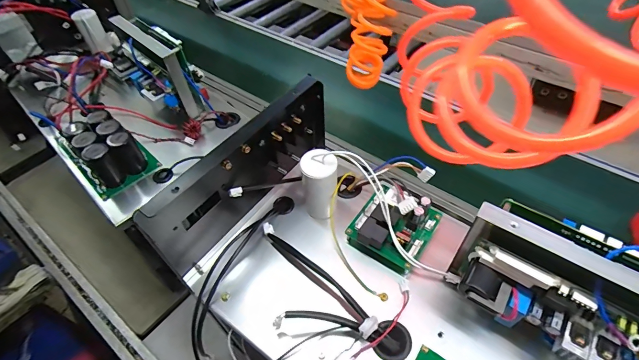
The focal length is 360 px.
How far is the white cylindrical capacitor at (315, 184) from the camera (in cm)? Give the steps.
Opposite edges: (316, 149), (327, 219)
Real size ~ 9.1 cm
Size in pixels = sqrt((327 - 316)**2 + (219 - 149)**2) = 71 px
Distance from the camera = focal length * real size / size in pixels = 360 * 9.1 / 71 = 46.1 cm
